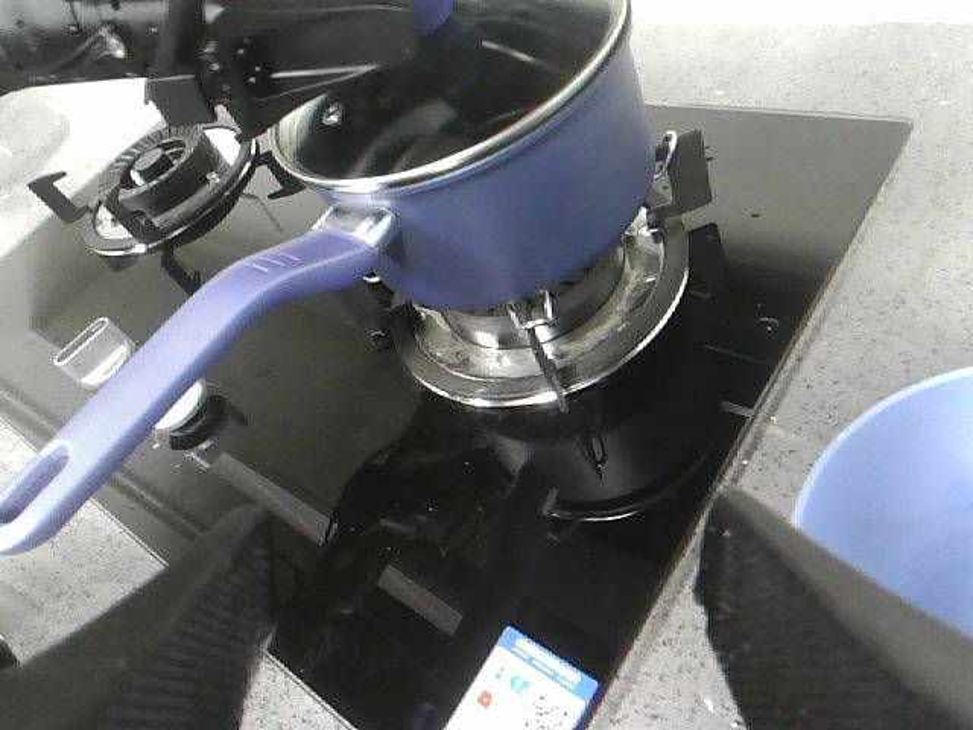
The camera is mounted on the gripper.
From the hand's current position, the pot @ <517, 183> is to the right.
In the gripper's forward direction, the gap from the tips to the label @ <532, 692> measures 5.1 in.
The gripper is lined up with the label @ <532, 692> once it moves 0.7 in to the right and 6.2 in down.
Measured against the claw, the bowl @ <897, 519> lies right.
